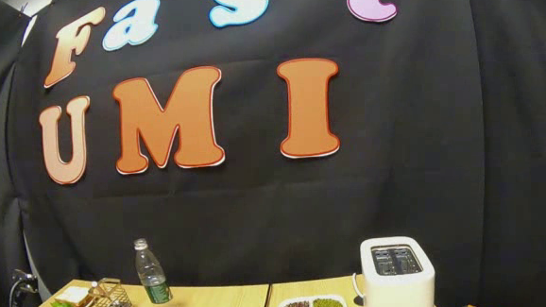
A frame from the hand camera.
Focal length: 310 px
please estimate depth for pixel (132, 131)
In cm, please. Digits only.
88.3
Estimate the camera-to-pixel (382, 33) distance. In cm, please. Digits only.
86.1
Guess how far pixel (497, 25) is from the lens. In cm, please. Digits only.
71.4
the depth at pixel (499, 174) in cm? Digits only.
72.7
